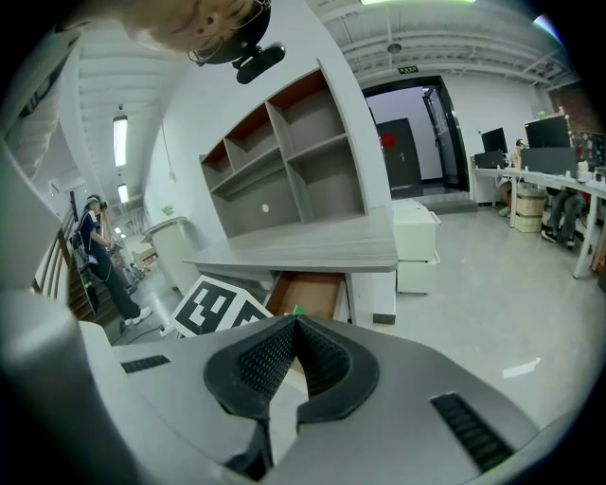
Prompt: Pixel (286, 143) is how far from the camera? Use centimeters. Roughly is fine. Leave out the unit.
Response: 53

Prompt: Pixel (293, 260) is how far from the camera? Use centimeters. Roughly is fine. Leave out the unit.
Response: 30

Prompt: Pixel (414, 262) is how far from the camera? Use centimeters. Roughly is fine. Leave out the unit.
Response: 78

